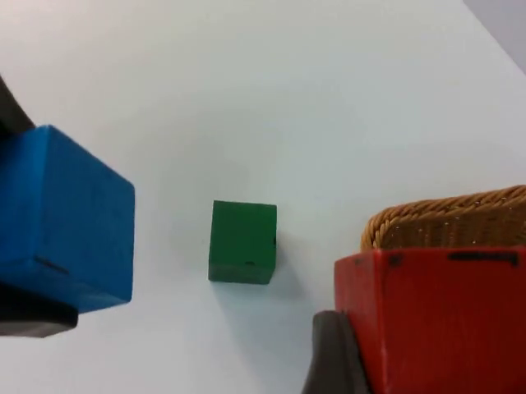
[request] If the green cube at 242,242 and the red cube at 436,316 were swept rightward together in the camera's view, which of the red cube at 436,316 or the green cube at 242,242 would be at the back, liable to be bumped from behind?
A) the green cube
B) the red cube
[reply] A)
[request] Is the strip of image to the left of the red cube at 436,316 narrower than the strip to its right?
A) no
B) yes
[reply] A)
